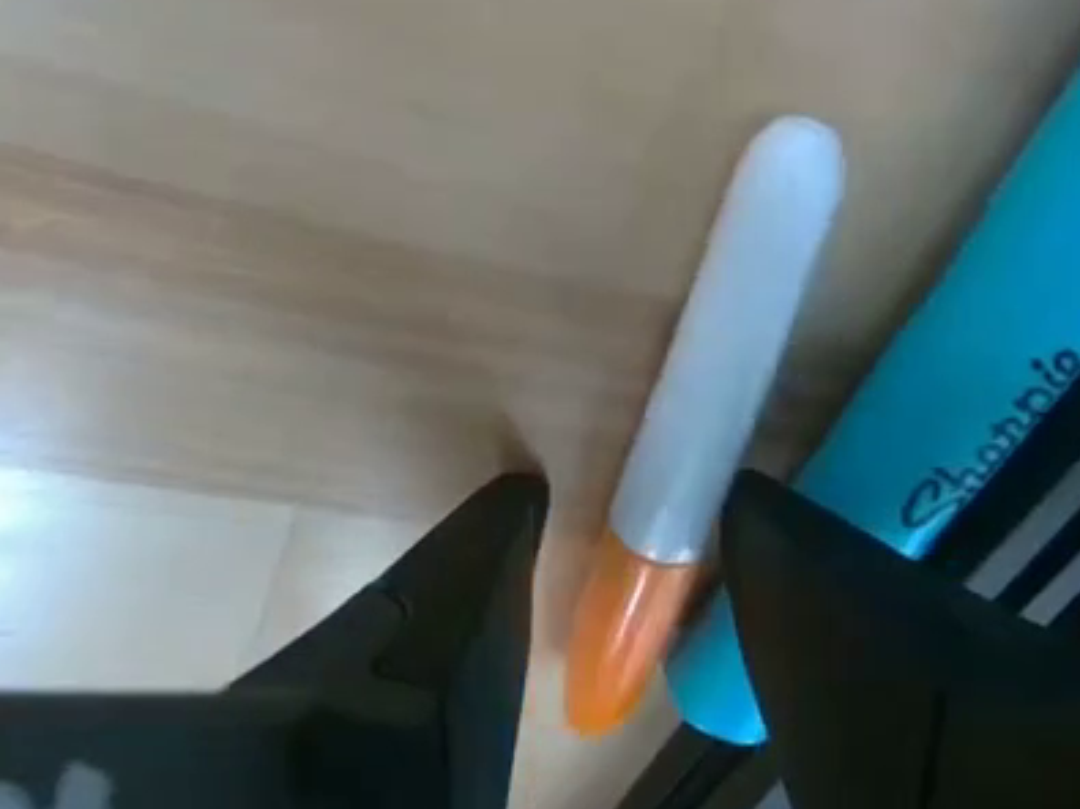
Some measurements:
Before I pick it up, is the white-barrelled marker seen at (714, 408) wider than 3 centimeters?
no
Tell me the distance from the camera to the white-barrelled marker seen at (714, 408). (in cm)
9.4 centimeters
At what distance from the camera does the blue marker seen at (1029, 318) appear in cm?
8.4 centimeters
